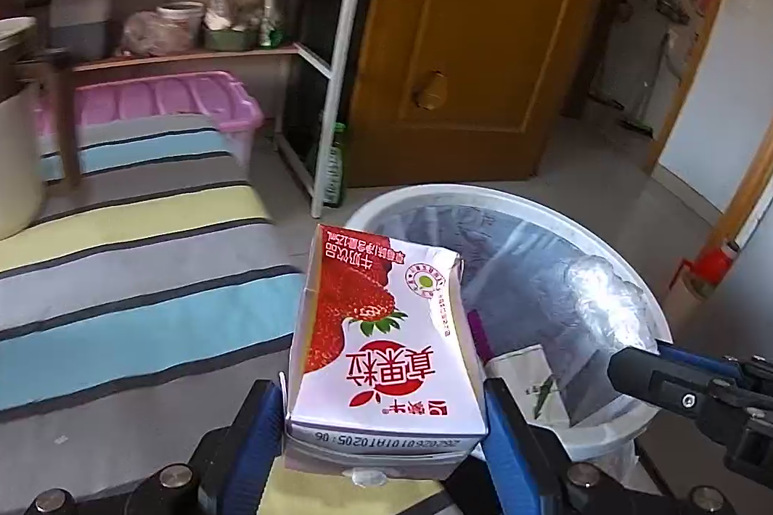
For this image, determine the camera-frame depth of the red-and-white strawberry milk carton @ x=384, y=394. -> 107 millimeters from the camera.
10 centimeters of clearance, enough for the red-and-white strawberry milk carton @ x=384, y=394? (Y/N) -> Y.
